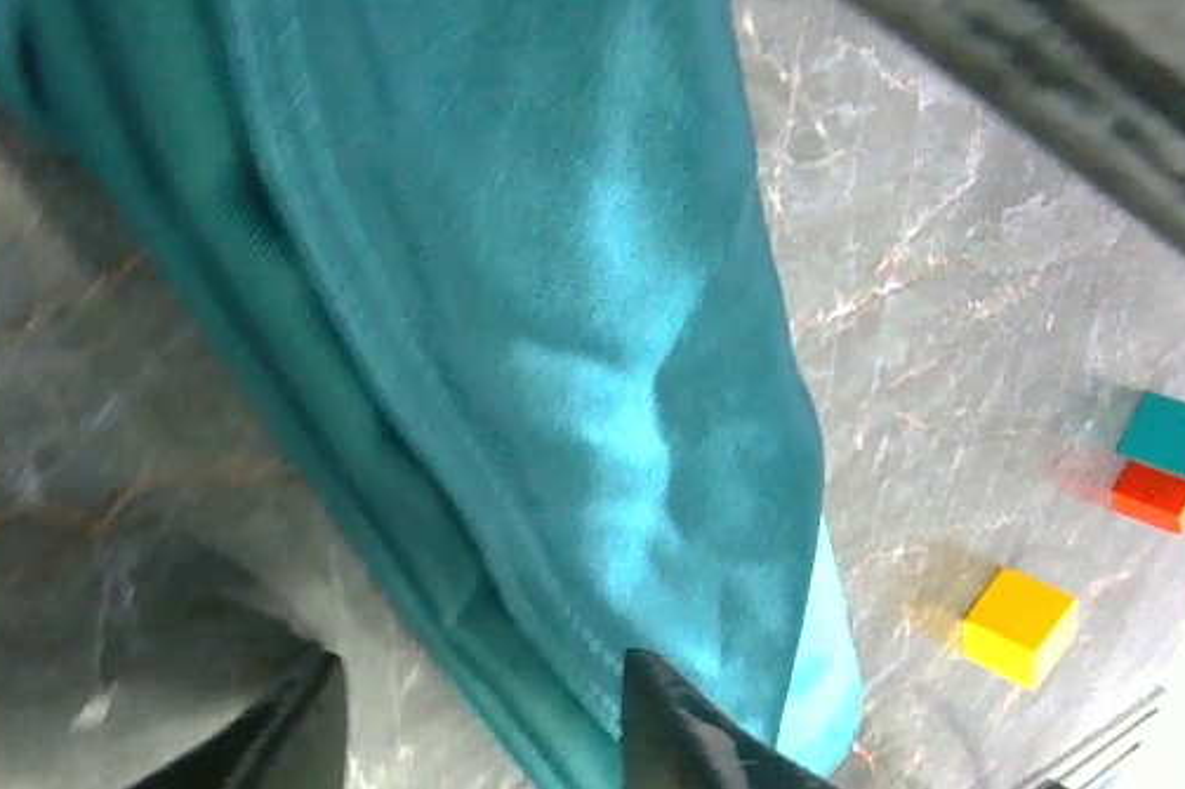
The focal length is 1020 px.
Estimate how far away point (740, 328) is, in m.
0.15
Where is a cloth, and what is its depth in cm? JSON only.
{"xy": [422, 166], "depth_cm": 11.0}
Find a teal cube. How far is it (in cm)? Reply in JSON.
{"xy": [1172, 439], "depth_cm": 36.6}
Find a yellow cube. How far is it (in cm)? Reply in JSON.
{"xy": [1021, 625], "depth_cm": 33.1}
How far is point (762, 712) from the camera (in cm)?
17.8
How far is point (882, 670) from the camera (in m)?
0.31
